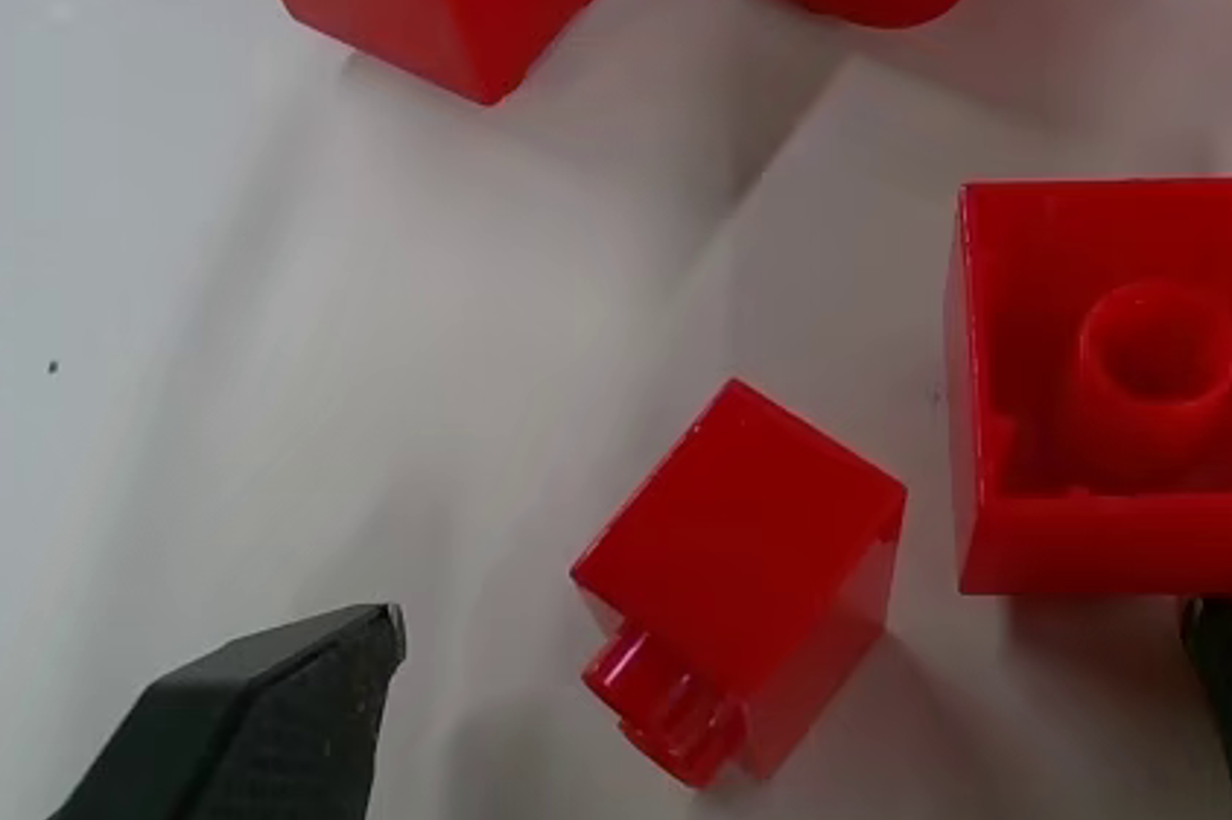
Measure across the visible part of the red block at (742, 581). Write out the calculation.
Actual span ≈ 2.8 cm
Opposite edges: (626, 731), (845, 450)
Span in the image = √((845 - 626)² + (731 - 450)²) = 356 px
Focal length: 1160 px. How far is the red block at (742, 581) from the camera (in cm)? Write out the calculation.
Distance = focal length · actual span / span in the image = 1160 · 2.8 / 356 = 9.1 cm
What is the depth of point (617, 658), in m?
0.092
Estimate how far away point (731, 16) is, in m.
0.139
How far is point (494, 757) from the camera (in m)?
0.111
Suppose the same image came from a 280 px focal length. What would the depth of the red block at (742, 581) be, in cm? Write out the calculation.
Distance = focal length · actual span / span in the image = 280 · 2.8 / 356 = 2.2 cm
